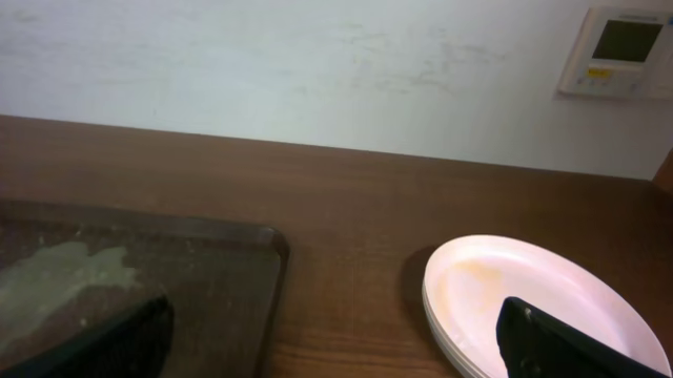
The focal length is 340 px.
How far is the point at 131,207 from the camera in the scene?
41.0 cm

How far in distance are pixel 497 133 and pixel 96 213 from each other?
60.8cm

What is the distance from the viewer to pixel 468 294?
32.3cm

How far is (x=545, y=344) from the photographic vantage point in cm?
7.4

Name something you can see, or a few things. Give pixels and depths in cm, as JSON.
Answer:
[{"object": "small panel", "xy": [620, 47], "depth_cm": 51.7}]

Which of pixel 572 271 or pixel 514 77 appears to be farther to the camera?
pixel 514 77

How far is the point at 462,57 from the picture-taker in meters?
0.538

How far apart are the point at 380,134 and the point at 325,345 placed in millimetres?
411

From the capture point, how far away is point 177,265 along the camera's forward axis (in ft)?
1.086

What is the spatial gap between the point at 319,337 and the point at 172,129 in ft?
1.641

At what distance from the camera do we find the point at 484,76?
0.549 metres

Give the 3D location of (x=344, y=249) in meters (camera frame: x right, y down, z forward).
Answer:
(0.012, 0.068, 0.378)

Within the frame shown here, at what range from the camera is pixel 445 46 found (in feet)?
1.745

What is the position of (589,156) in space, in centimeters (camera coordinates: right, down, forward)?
(45.9, -5.5, 60.6)

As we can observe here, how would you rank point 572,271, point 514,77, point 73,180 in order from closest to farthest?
1. point 572,271
2. point 73,180
3. point 514,77

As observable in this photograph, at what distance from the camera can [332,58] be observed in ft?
1.800

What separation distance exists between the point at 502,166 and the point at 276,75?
432 millimetres

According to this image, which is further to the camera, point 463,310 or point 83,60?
point 83,60
